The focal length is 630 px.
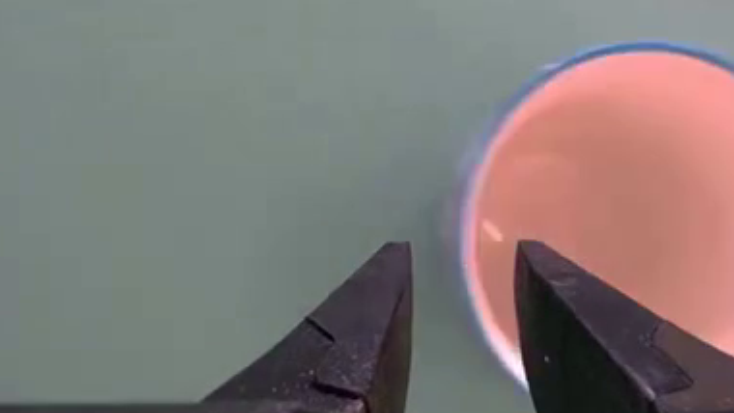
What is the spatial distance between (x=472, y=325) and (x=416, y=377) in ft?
0.087

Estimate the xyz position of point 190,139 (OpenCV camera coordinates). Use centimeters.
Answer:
(-6.3, -2.4, 23.0)

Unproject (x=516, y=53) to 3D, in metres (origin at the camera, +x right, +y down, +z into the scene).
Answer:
(0.056, -0.057, 0.227)

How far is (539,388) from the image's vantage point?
0.304 ft

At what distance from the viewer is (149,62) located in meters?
0.232

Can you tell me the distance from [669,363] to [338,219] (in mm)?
169

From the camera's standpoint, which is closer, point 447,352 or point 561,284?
point 561,284

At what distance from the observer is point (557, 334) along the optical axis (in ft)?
0.276

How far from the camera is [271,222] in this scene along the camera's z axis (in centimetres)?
22.8

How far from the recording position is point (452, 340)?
0.225m

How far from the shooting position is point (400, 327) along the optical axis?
0.263 feet

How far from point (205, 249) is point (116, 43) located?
0.082 metres

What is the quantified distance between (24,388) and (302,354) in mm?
201

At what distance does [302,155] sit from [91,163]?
74 mm

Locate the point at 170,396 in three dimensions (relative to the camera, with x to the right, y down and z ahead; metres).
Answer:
(-0.067, 0.065, 0.227)

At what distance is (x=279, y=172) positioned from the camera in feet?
0.751

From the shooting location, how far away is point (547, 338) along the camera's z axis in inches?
3.49

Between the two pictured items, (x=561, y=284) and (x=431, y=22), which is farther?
(x=431, y=22)

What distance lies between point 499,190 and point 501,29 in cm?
6.1

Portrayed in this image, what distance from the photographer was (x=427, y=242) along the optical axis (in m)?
0.226

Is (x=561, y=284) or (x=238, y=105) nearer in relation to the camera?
(x=561, y=284)
